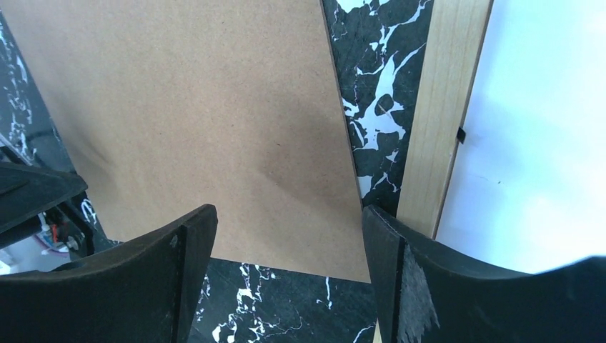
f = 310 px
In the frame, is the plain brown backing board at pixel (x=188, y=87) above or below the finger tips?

Above

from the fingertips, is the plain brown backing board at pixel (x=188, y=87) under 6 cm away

No

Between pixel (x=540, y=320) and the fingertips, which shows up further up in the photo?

The fingertips

